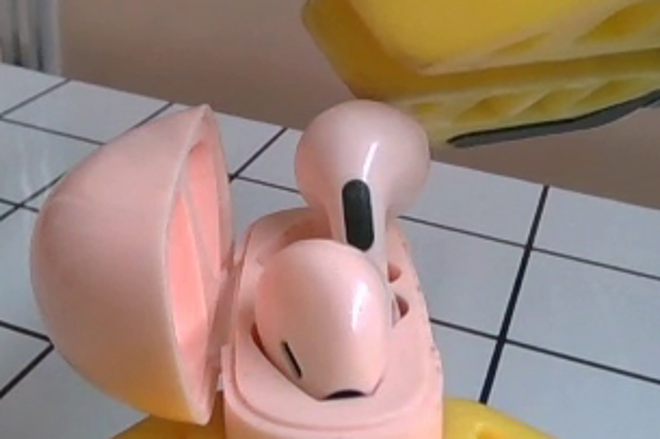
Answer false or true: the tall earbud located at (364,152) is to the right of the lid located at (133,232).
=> True
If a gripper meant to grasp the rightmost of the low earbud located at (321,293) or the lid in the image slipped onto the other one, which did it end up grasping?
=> The lid
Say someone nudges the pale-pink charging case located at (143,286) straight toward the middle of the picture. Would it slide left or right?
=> Right
